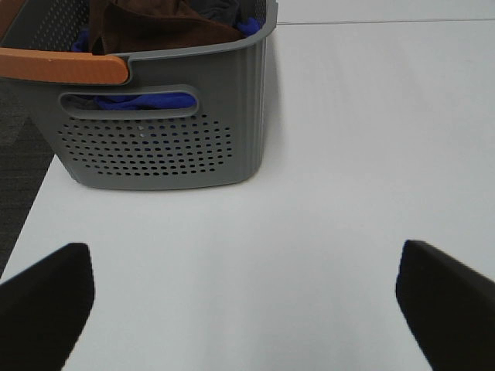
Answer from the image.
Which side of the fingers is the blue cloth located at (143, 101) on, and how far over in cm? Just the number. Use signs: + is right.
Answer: -10.1
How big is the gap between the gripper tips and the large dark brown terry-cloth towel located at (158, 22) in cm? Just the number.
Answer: 42.1
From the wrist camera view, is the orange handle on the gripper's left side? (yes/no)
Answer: Yes.
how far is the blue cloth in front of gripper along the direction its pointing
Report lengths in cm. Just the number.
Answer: 29.0
